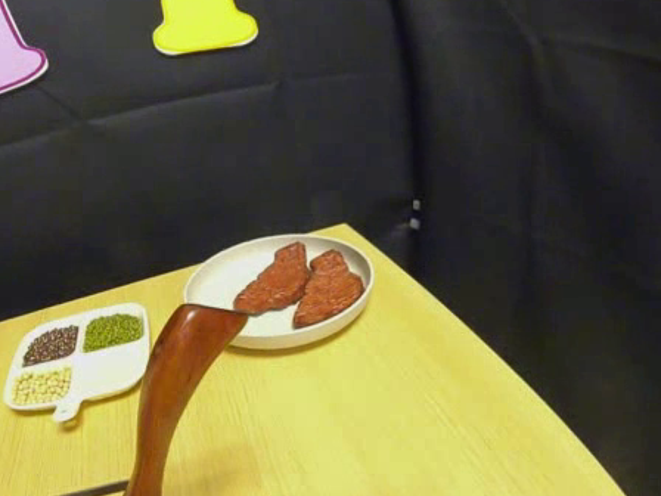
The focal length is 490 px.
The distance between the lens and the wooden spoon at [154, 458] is 16.3 centimeters.
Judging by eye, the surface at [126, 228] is 64.4 centimeters from the camera.
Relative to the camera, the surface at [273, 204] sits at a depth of 74.5 centimeters.
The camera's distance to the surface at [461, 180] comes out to 78.1 centimeters.
